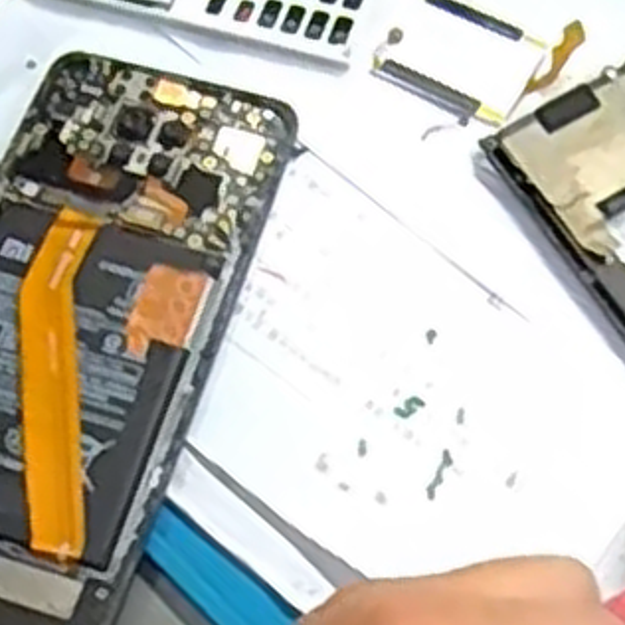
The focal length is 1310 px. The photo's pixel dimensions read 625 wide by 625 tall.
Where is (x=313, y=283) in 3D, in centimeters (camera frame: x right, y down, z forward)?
(0.0, -0.8, 35.6)

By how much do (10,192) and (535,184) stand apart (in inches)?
5.66

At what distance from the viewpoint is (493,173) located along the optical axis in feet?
1.206

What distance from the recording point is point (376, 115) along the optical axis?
1.243 feet

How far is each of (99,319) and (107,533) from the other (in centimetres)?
5.6

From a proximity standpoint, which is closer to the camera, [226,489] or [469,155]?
[226,489]

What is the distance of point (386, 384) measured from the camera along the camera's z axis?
340 mm

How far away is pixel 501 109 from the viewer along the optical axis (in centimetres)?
37.7

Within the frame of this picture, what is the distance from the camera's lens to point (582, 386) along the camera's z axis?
1.107 ft

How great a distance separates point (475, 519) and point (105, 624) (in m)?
0.091

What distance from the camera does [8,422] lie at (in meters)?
0.328

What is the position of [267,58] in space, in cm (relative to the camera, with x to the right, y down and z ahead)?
(-1.3, -7.7, 39.0)

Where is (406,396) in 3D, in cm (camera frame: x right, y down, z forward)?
(2.4, 2.1, 33.9)

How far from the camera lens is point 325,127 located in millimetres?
377

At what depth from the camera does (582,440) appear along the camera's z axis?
0.331 metres

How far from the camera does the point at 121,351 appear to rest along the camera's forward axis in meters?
0.336

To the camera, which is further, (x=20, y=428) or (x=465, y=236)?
(x=465, y=236)

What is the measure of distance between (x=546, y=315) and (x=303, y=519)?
84 millimetres

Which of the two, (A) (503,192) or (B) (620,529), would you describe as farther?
(A) (503,192)

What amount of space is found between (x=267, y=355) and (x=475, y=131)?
0.091 meters

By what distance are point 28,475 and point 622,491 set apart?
0.144 metres
